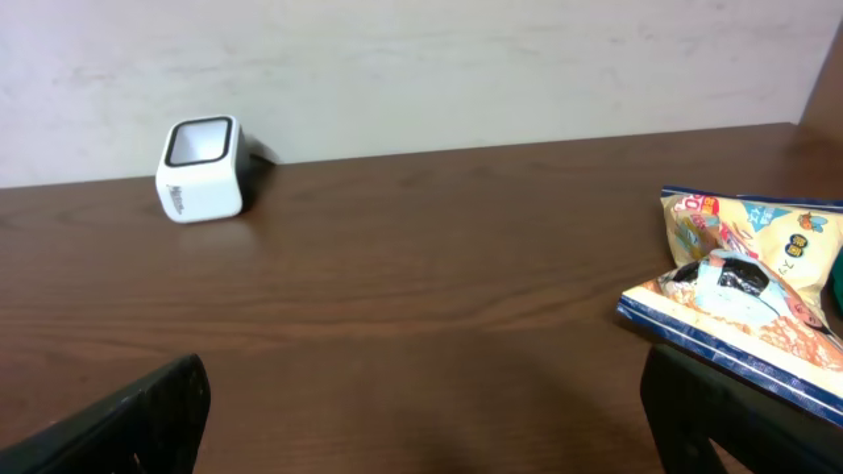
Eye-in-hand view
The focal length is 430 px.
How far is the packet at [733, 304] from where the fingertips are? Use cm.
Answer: 24.6
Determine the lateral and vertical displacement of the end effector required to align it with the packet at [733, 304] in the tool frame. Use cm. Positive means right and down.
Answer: [18.7, 7.1]
